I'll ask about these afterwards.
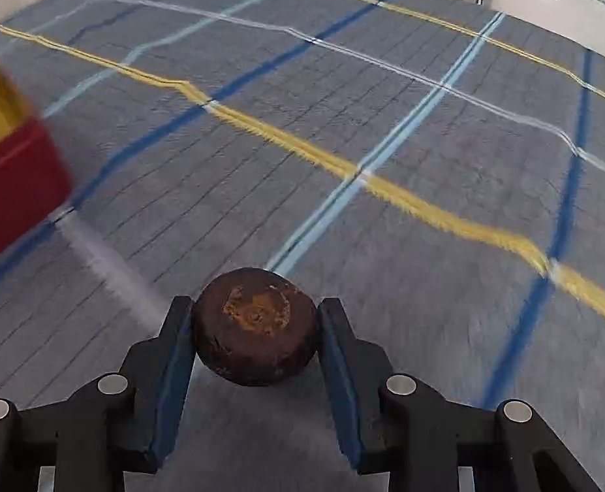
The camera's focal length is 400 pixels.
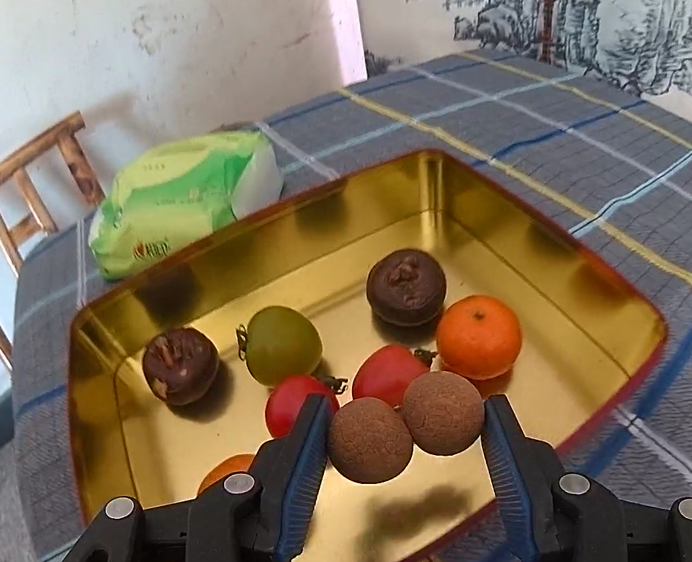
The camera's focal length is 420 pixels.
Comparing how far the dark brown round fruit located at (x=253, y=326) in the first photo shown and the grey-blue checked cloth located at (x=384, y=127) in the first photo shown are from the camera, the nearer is the dark brown round fruit.
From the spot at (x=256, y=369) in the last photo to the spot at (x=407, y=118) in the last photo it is 30.0 cm.
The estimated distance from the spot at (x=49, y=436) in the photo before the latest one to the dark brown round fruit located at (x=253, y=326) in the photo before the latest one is 6.2 cm.
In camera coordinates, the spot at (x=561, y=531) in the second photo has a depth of 6.1 cm.
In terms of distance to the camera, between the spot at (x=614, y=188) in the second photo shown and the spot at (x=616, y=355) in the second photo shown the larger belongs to the spot at (x=614, y=188) in the second photo shown.
